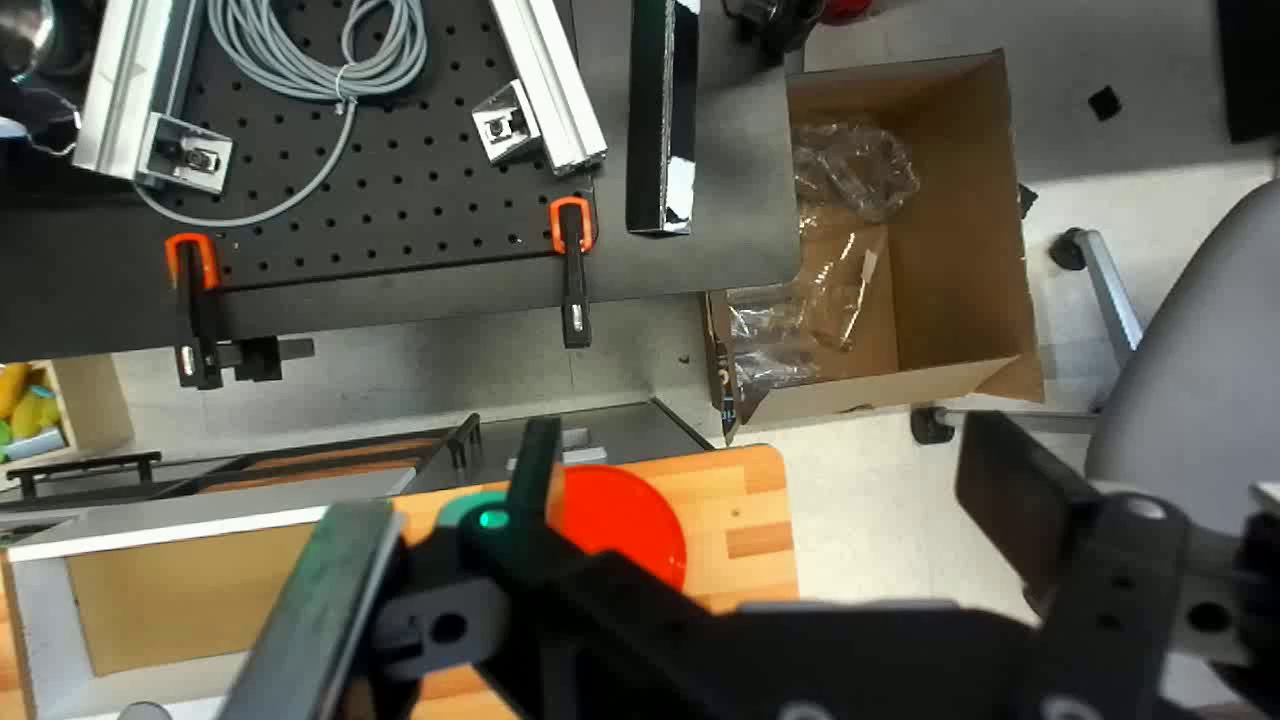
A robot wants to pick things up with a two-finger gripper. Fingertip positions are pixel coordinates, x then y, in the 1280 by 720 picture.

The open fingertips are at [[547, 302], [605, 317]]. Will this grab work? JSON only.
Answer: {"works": true}

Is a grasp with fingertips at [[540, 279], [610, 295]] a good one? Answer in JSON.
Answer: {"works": true}

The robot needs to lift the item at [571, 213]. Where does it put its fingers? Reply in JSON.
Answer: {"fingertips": [[550, 272], [597, 272]]}

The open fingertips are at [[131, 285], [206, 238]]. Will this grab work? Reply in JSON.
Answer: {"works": false, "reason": "slips"}

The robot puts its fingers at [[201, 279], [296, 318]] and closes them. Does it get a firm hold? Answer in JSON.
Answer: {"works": false, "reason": "finger_hits_object"}

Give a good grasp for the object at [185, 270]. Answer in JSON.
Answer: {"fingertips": [[160, 339], [238, 295]]}

